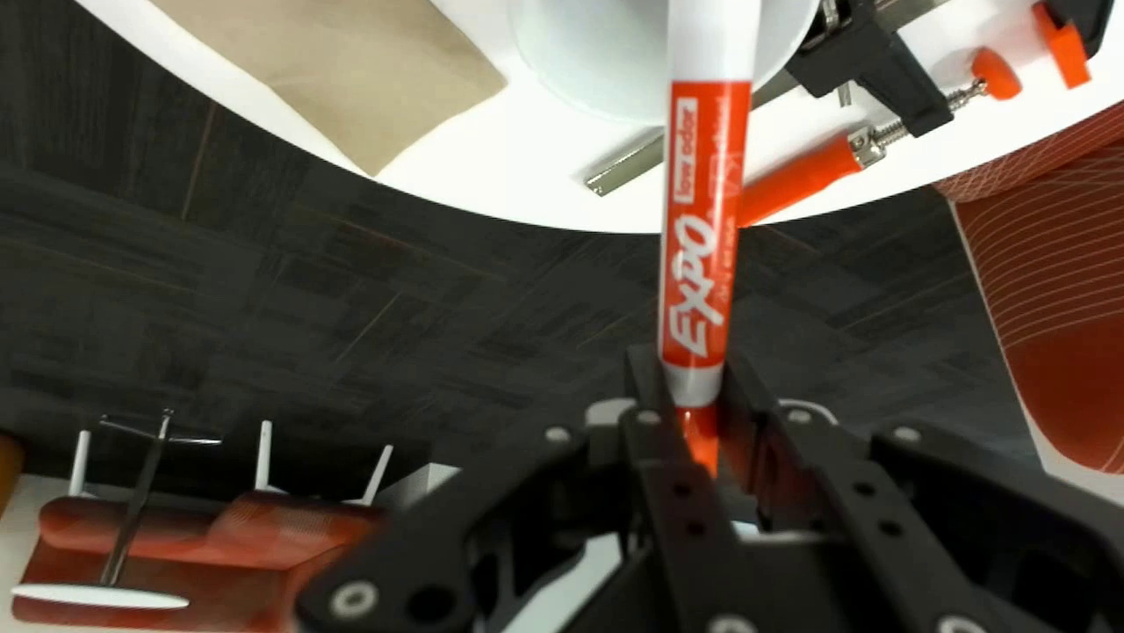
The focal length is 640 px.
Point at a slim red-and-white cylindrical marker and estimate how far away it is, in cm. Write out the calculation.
Location: (692, 331)
Endpoints: (663, 233), (736, 236)
Size in the image = √((736 − 663)² + (236 − 233)²) = 73 px
True size ≈ 1.6 cm
Depth = focal length × true size / size in the image = 640 × 1.6 / 73 = 14.0 cm
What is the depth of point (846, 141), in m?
0.350
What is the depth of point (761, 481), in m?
0.129
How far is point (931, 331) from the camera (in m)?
2.102
